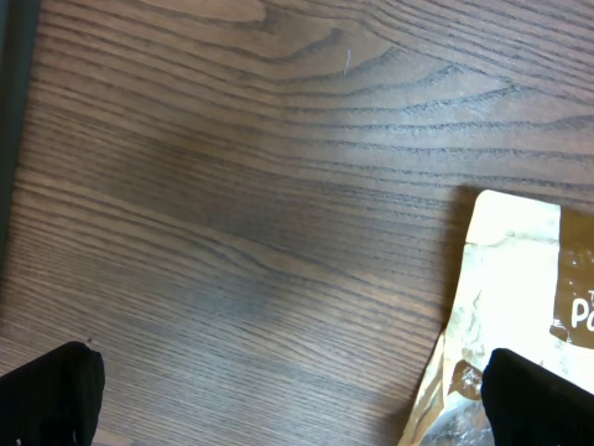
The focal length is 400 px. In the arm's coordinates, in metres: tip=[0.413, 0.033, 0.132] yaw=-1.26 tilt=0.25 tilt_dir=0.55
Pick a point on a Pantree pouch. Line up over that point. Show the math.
Pantree pouch: at (566, 296)
Spot straight below the gripper: (301, 231)
Offset right in the image ≈ 0.130 m
Offset up in the image ≈ -0.020 m
Image right, in the arm's axes = (cos(yaw), sin(yaw)) = (cos(-1.26), sin(-1.26)) = (0.306, -0.952)
Image up, in the arm's axes = (-sin(yaw), cos(yaw)) = (0.952, 0.306)
Move = offset right × image right + offset up × image up = 0.130 × (0.306, -0.952) + (-0.020) × (0.952, 0.306) = (0.021, -0.130) m
New position = tip + move = (0.413, 0.033) + (0.021, -0.130) = (0.434, -0.097) m
Length of the move = √(0.021² + (-0.130)²) = 0.132 m
Lined up before the move (within 0.02 m)? 0.132 ≥ 0.02, so no
